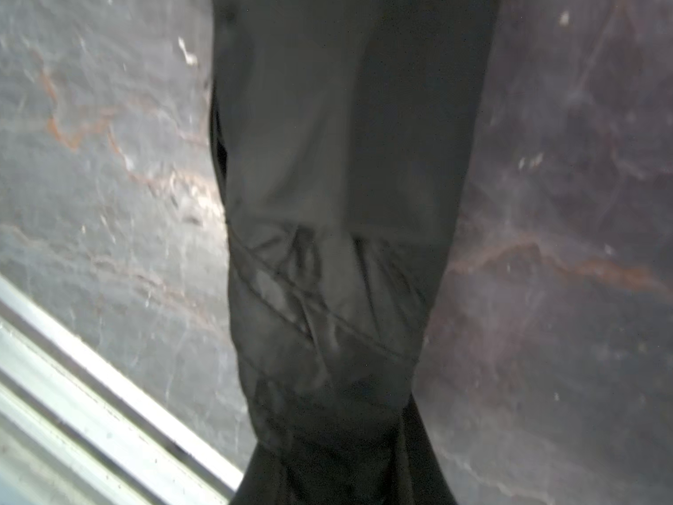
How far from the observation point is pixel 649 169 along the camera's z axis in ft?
0.298

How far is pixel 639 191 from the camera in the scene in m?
0.092

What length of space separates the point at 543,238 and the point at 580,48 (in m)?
0.053

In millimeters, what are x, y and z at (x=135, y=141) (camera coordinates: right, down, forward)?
(-73, -37, 107)

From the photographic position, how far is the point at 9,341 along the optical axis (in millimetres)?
132

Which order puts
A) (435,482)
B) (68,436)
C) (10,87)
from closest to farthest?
1. (435,482)
2. (10,87)
3. (68,436)

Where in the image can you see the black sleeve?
(344, 106)

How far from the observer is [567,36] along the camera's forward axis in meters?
0.087

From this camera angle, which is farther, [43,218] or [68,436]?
[68,436]

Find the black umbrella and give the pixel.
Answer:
(329,321)

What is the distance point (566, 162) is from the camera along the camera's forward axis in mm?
93

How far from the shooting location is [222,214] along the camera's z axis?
0.108 m

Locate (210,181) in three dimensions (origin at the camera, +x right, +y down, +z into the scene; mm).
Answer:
(-45, -24, 106)

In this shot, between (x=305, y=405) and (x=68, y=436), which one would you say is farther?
(x=68, y=436)

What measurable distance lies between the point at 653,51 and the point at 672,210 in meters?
0.044

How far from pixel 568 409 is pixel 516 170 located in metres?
0.082

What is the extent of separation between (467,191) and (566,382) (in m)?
0.073

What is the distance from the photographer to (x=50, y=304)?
0.124m

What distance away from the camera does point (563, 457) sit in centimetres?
11.1
